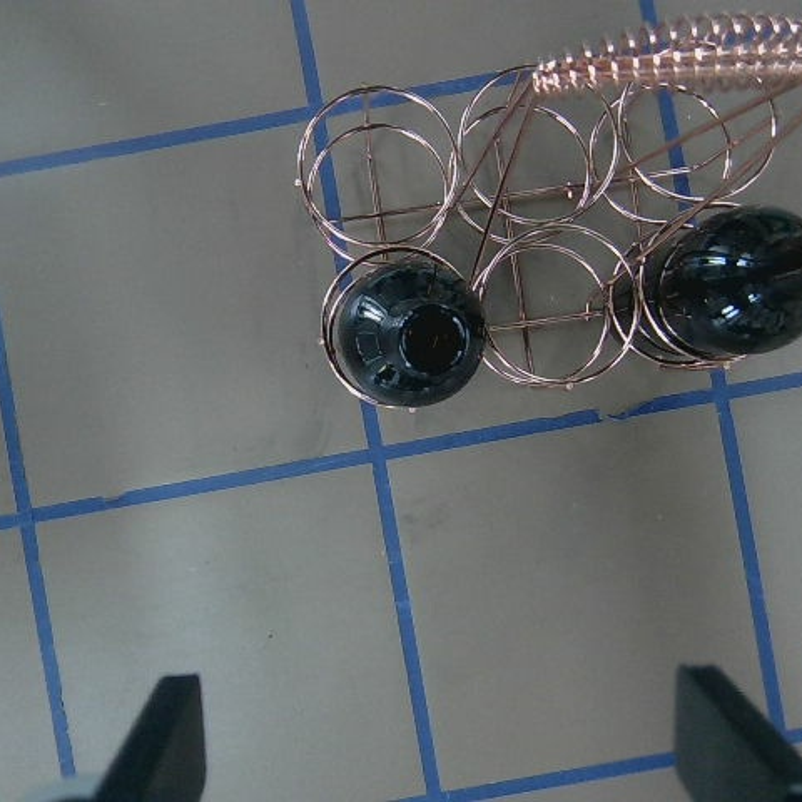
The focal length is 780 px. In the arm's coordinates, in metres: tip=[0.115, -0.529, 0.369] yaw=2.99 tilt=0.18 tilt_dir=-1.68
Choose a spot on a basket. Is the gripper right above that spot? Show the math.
Basket: pixel (540, 219)
Going straight down, the gripper lands at: (401, 523)
Error right in the image ~ 0.099 m
Error up in the image ~ 0.206 m
Image right, in the arm's axes = (cos(yaw), sin(yaw)) = (cos(2.99), sin(2.99)) = (-0.989, 0.151)
Image up, in the arm's axes = (-sin(yaw), cos(yaw)) = (-0.151, -0.989)
Move = error right * image right + error up * image up = 0.099 * (-0.989, 0.151) + 0.206 * (-0.151, -0.989) = (-0.129, -0.189) m
Target = tip + move = (0.115, -0.529) + (-0.129, -0.189) = (-0.014, -0.718) m
Length of the move = sqrt((-0.129)**2 + (-0.189)**2) = 0.229 m
Lined up (within 0.02 m)? 0.229 >= 0.02, so no
